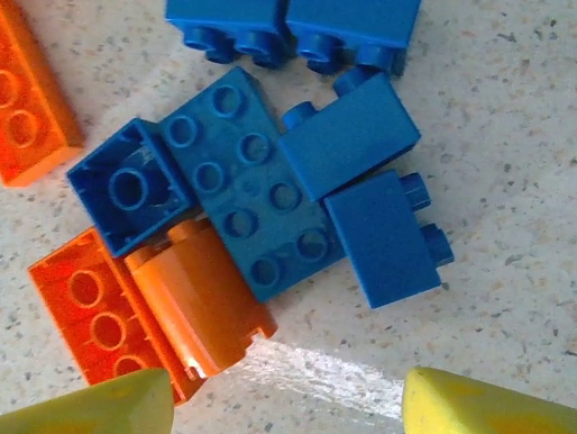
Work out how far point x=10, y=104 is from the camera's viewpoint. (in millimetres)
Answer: It's about 153 mm away.
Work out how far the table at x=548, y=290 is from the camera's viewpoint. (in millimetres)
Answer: It's about 133 mm away.
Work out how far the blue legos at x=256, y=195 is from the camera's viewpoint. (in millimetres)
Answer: It's about 128 mm away.
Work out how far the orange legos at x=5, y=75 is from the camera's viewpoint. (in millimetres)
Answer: It's about 155 mm away.
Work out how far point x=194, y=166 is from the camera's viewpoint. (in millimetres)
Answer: It's about 131 mm away.
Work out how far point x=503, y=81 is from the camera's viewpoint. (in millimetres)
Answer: It's about 131 mm away.
